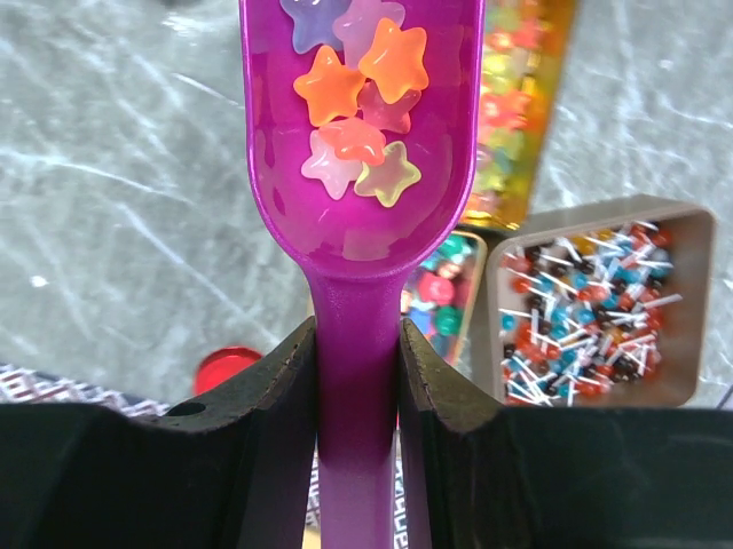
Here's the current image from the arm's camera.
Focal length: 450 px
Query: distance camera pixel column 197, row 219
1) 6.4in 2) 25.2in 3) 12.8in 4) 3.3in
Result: 3
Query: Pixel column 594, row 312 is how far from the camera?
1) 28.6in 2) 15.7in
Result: 2
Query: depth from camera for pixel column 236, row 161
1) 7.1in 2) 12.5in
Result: 2
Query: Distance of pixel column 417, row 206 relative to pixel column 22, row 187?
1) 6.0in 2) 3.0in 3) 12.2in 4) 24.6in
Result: 3
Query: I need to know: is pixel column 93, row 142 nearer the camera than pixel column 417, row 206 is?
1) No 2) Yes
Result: 1
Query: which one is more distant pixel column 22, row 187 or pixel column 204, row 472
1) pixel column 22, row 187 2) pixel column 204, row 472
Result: 1
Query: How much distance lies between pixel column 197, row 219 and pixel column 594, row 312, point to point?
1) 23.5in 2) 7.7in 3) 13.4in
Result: 3
